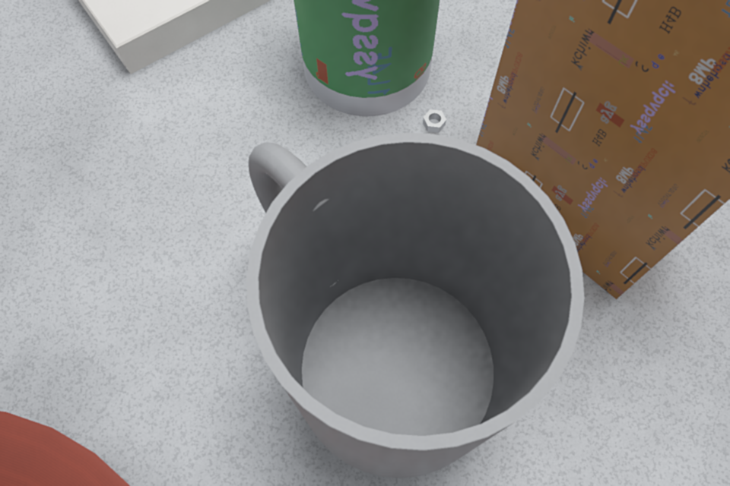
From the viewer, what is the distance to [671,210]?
203mm

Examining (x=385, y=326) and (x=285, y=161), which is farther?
(x=385, y=326)

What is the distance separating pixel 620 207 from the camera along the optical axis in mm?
222

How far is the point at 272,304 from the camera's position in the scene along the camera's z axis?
17.7 centimetres

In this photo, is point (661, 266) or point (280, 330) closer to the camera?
point (280, 330)

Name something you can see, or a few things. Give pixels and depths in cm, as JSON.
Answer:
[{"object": "nut", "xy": [436, 116], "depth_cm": 30.2}]

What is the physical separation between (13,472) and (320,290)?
131 millimetres

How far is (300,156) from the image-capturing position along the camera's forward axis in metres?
0.297

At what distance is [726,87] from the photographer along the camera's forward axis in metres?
0.158

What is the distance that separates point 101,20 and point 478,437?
0.274 meters

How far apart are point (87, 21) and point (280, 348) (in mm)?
246

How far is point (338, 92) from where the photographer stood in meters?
0.293

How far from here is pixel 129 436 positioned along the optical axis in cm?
24.5

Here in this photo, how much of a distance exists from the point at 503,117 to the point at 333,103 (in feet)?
0.319

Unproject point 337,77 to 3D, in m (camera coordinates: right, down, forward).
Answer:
(-0.013, -0.075, 0.283)

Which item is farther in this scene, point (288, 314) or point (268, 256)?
point (288, 314)

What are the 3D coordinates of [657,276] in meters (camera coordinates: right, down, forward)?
(0.127, 0.014, 0.271)

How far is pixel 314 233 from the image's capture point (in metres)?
0.195
